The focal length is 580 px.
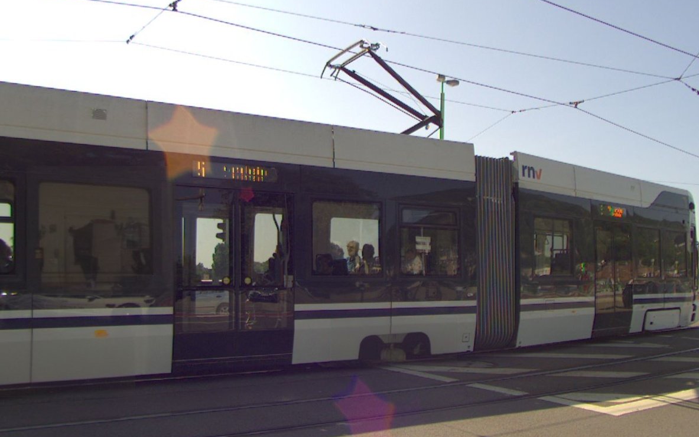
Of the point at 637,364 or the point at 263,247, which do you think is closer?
the point at 263,247

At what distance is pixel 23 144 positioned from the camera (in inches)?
258

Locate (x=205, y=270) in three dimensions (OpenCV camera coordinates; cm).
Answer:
(-192, 65, 758)

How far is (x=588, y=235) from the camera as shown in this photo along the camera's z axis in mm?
12621

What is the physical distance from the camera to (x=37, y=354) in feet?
21.2

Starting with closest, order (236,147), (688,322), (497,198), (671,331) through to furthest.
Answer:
(236,147), (497,198), (671,331), (688,322)

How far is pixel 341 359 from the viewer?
9216 mm

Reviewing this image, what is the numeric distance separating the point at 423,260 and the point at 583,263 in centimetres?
442

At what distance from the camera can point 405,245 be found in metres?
9.34

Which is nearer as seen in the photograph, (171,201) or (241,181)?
(241,181)

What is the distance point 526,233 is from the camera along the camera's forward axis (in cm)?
1101

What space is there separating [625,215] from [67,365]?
1196 centimetres

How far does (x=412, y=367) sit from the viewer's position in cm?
870

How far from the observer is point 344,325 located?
8672mm

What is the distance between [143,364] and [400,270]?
13.6 ft

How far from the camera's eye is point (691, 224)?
16.8 metres

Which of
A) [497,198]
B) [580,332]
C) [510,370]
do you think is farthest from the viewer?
[580,332]

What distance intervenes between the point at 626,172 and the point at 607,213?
1.50 metres

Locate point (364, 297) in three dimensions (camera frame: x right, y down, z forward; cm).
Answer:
(23, 116, 890)

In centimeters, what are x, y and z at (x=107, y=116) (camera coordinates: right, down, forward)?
(-301, -122, 712)

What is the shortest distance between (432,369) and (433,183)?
2969mm

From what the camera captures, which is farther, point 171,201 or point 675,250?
point 675,250

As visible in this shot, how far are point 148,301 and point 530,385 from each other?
4.99 meters
